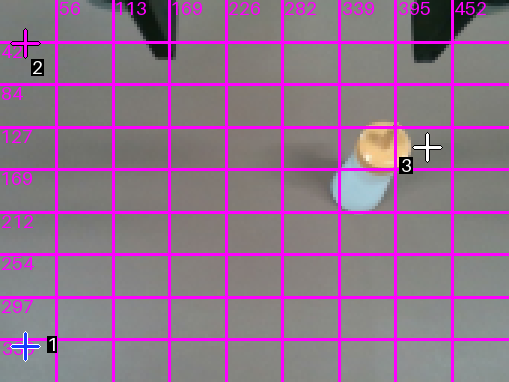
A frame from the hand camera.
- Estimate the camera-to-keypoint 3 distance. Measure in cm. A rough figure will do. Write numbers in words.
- Fifty-eight centimetres
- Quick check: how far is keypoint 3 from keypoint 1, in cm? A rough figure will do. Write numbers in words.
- Sixty-one centimetres
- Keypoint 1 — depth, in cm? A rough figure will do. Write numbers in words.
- Fifty-two centimetres
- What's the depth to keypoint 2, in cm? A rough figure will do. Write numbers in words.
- Sixty-five centimetres
